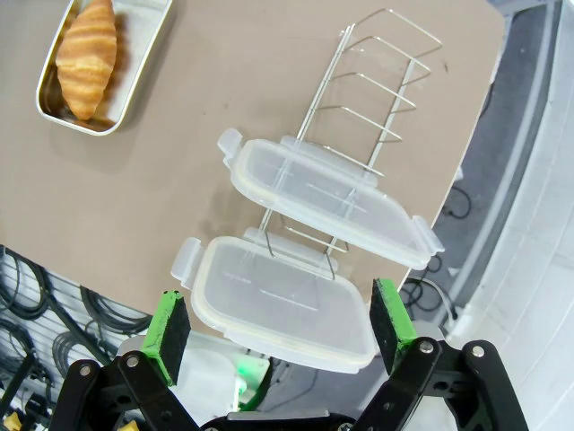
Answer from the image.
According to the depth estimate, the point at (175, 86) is 34.2 centimetres from the camera.
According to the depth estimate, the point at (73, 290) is 49.8 centimetres from the camera.
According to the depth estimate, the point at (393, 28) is 35.0 centimetres from the camera.
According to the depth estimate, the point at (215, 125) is 35.7 centimetres from the camera.
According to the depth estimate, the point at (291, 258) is 40.4 centimetres from the camera.
